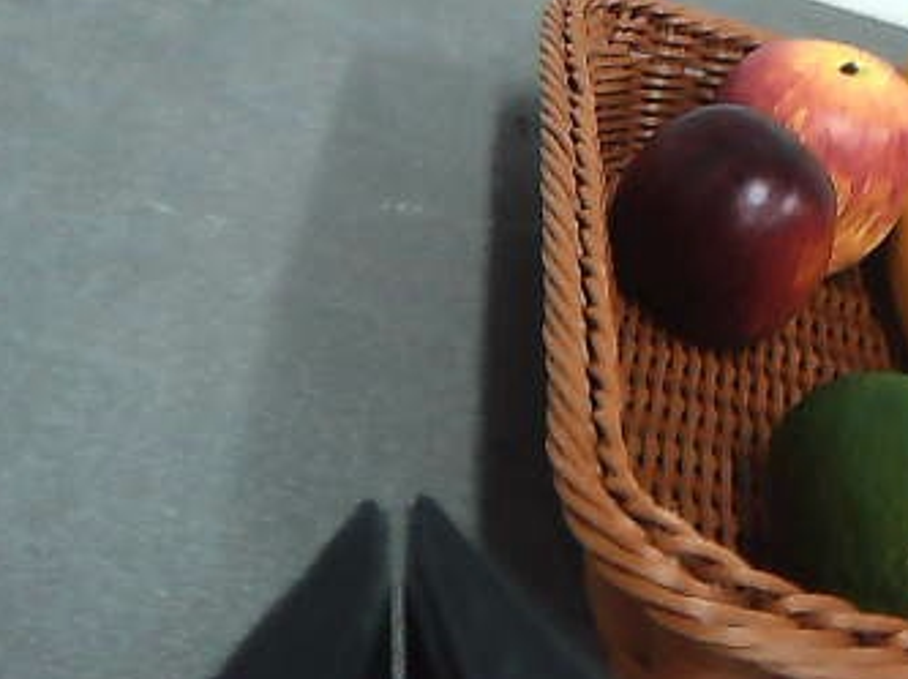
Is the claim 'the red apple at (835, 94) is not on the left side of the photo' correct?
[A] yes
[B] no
[A]
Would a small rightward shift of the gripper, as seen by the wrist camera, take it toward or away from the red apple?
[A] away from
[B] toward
[B]
